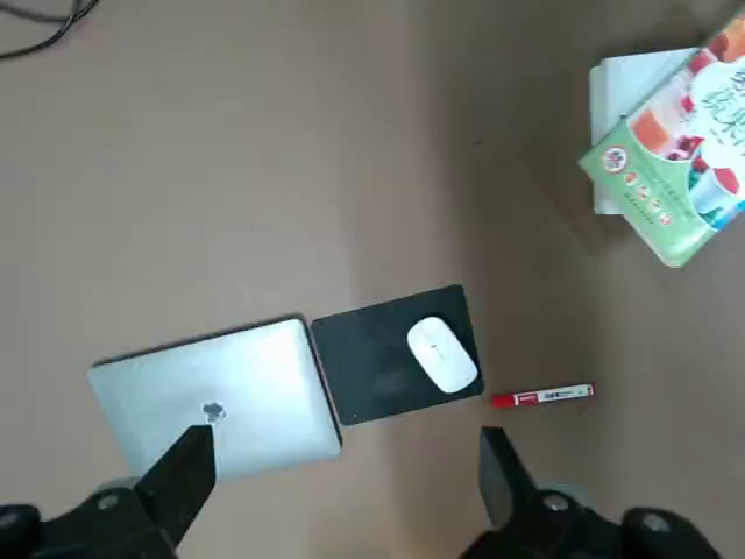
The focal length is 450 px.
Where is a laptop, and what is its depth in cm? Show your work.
Location: (249, 383)
Edges: (115, 434), (322, 385)
Apparent size = sqrt((322 - 115)**2 + (434 - 385)**2) = 213 px
Actual size ~ 30.6 cm
Distance = focal length * actual size / apparent size = 450 * 30.6 / 213 = 64.6 cm
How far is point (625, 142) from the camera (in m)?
0.499
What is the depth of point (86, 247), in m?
0.577
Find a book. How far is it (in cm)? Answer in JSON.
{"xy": [622, 80], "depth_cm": 49.4}
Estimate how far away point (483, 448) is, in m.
0.133
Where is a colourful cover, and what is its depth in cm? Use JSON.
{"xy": [671, 162], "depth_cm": 50.2}
